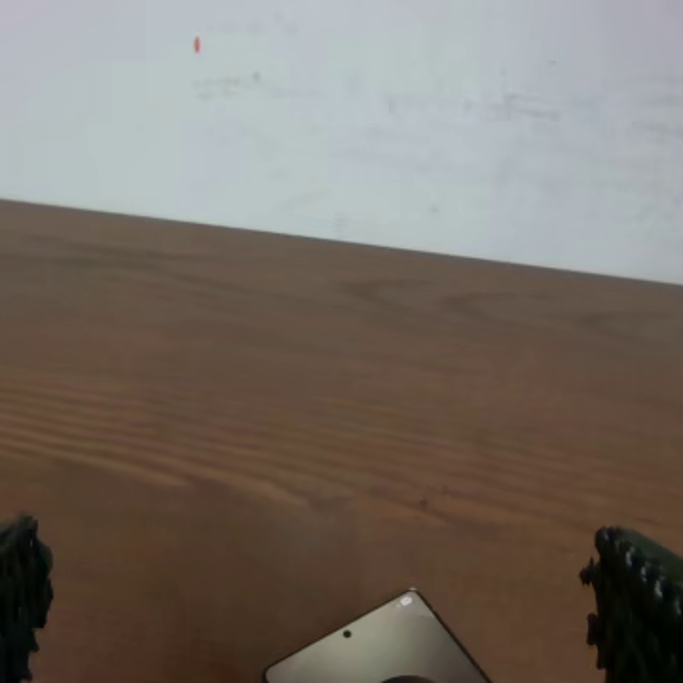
Need the left-right offset of the phone near (393,646) wrt the fingertips.
A: left 2.5 cm
B: right 2.5 cm
B
In the wrist cam, what up/down offset separates the end effector's pointing axis from the phone near (393,646)?
A: up 14.6 cm
B: down 14.6 cm
B
How far ahead of your fingertips is the phone near (393,646), counting only the way the gripper faces?
A: 4.8 cm
B: 9.7 cm
B
